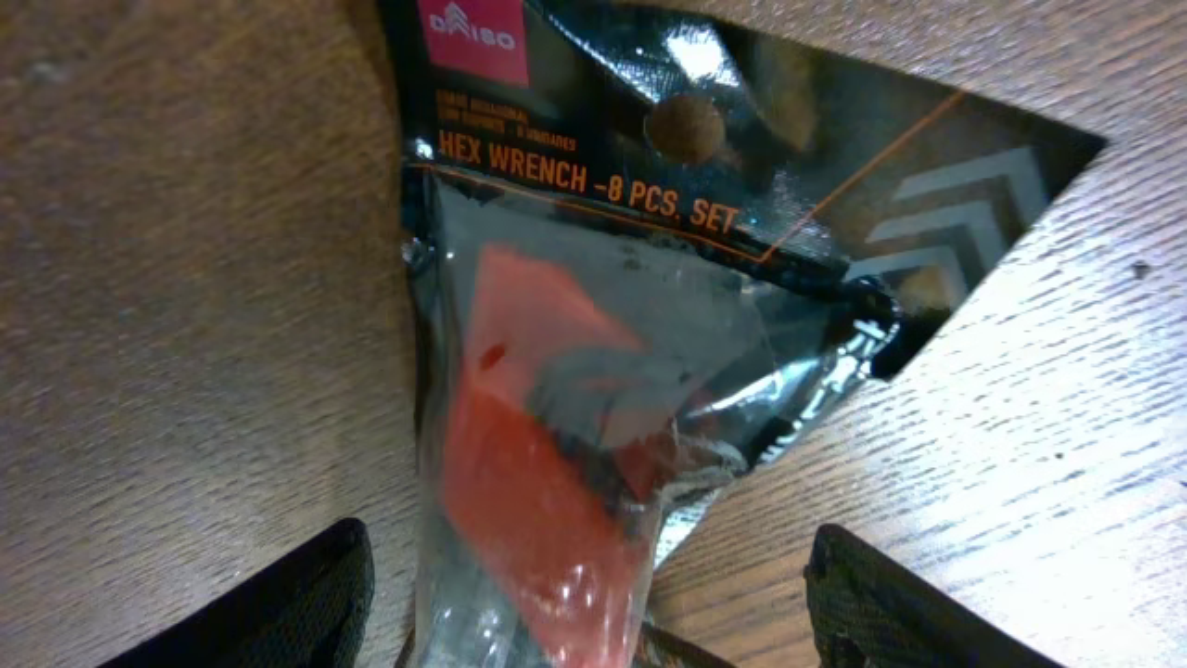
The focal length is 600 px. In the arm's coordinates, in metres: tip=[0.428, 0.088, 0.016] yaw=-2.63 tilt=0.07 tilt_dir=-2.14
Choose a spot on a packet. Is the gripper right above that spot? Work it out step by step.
Packet: pixel (714, 206)
Where the gripper would land: (580, 465)
Error right in the picture ~ 0.020 m
Error up in the picture ~ 0.051 m
Picture right, in the arm's axes = (cos(yaw), sin(yaw)) = (cos(-2.63), sin(-2.63)) = (-0.872, -0.490)
Picture up, in the arm's axes = (-sin(yaw), cos(yaw)) = (0.490, -0.872)
Move = error right * picture right + error up * picture up = 0.020 * (-0.872, -0.490) + 0.051 * (0.490, -0.872) = (0.008, -0.054) m
New position = tip + move = (0.428, 0.088) + (0.008, -0.054) = (0.436, 0.034) m
Distance to move = sqrt(0.008**2 + (-0.054)**2) = 0.055 m
Lined up (within 0.02 m)? 0.055 >= 0.02, so no
